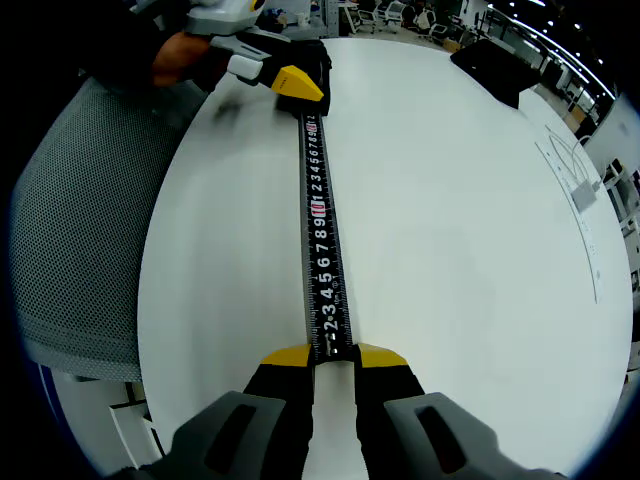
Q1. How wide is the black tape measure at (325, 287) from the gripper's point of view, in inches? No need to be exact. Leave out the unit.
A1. 1

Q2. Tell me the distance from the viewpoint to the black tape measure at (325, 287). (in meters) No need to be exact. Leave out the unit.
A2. 0.13

